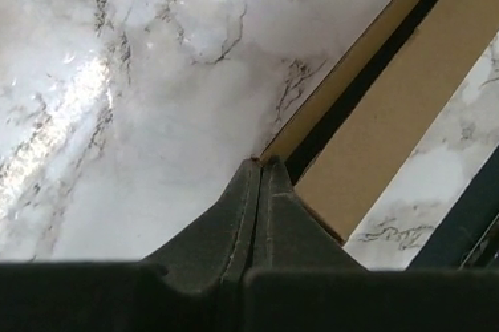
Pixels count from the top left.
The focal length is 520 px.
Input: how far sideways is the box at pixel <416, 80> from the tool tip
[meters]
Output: It's 0.048 meters right.
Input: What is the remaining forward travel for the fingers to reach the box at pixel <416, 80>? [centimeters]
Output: Looks like 3.1 centimeters.
